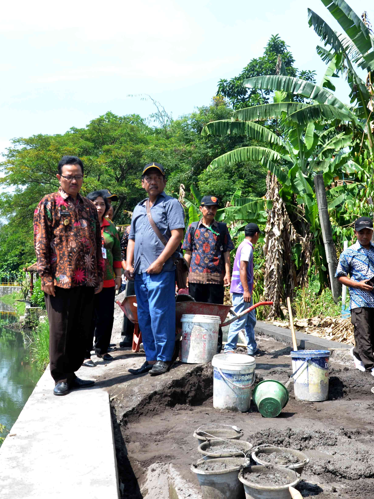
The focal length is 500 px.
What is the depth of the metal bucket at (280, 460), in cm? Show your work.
Edge pixels: (252, 451), (307, 464)
True size ≈ 32.8 cm
Size in pixels = √((307 - 252)² + (464 - 451)²) = 57 px
Depth = focal length · true size / size in pixels = 500 · 32.8 / 57 = 287.7 cm
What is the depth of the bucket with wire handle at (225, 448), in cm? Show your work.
Edge pixels: (197, 450), (252, 446)
True size ≈ 33.5 cm
Size in pixels = √((252 - 197)² + (450 - 446)²) = 55 px
Depth = focal length · true size / size in pixels = 500 · 33.5 / 55 = 304.5 cm
